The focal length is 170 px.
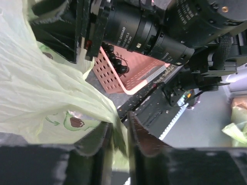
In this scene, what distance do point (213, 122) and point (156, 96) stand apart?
32.5cm

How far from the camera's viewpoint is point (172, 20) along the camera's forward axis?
158mm

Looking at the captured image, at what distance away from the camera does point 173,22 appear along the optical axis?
0.158 metres

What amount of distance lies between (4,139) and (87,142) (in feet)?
0.894

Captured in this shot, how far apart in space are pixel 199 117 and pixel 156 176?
2.082ft

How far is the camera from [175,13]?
5.88 inches

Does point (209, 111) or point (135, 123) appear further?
point (209, 111)

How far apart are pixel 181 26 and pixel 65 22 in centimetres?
11.8

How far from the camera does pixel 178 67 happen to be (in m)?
0.568

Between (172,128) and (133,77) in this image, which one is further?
(172,128)

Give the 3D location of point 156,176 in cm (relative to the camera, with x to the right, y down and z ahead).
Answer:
(0.8, 2.1, 4.2)

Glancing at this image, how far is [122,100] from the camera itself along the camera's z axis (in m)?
0.421

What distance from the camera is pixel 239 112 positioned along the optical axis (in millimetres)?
723

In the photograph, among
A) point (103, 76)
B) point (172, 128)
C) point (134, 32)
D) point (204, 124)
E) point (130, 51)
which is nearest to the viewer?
point (134, 32)

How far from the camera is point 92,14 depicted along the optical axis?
16.1cm

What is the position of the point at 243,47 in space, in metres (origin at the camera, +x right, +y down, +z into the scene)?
(0.140, -0.052, 0.196)

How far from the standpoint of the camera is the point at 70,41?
7.97 inches
